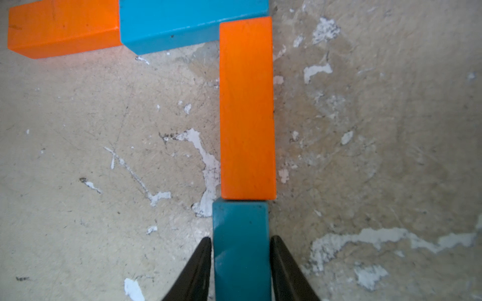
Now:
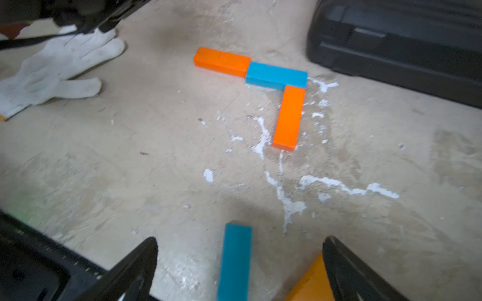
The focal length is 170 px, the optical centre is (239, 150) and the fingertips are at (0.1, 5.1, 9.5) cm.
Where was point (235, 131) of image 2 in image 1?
[151, 181]
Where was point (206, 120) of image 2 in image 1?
[94, 175]
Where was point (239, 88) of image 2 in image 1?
[130, 73]
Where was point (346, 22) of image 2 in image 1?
out of view
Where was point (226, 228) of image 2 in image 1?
out of view
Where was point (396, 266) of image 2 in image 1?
out of view
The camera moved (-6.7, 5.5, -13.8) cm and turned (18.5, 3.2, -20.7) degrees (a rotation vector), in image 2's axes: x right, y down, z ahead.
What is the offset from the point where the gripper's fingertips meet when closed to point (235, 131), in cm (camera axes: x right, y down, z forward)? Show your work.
Match in image 1: (151, 181)
Lens distortion: small
With the camera's turn undone = (151, 181) rotated by (-18.5, -3.2, 20.7) degrees = (114, 203)
Parallax in x = 114 - 235 = -121 px
Pixels from centre = 114 - 239 = -125 px
Depth = (focal length * move right - pixels from centre * move ahead) / parallax = (170 * (-6.7) - (-125) * (-13.8)) / (-121) = (-1139 - 1725) / (-121) = -2864 / (-121) = 23.7 cm
Right of the camera: about -0.6 cm
Down from the camera: about -2.4 cm
Offset = (right, down, depth) - fingertips = (-0.6, -2.4, 23.7) - (0.1, 5.1, 9.5) = (-0.7, -7.5, 14.2) cm
Between the fingers? no
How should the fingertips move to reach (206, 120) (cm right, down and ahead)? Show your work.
Match in image 1: (94, 175)
Lens distortion: small
With the camera's turn undone = (94, 175) rotated by (-18.5, -3.2, 20.7) degrees = (59, 174)
Parallax in x = 59 - 206 = -147 px
Pixels from centre = 59 - 239 = -180 px
Depth = (focal length * move right - pixels from centre * move ahead) / parallax = (170 * (-6.7) - (-180) * (-13.8)) / (-147) = (-1139 - 2484) / (-147) = -3623 / (-147) = 24.6 cm
Right of the camera: about -4.7 cm
Down from the camera: about -4.1 cm
Offset = (right, down, depth) - fingertips = (-4.7, -4.1, 24.6) - (0.1, 5.1, 9.5) = (-4.8, -9.2, 15.1) cm
Between the fingers? no
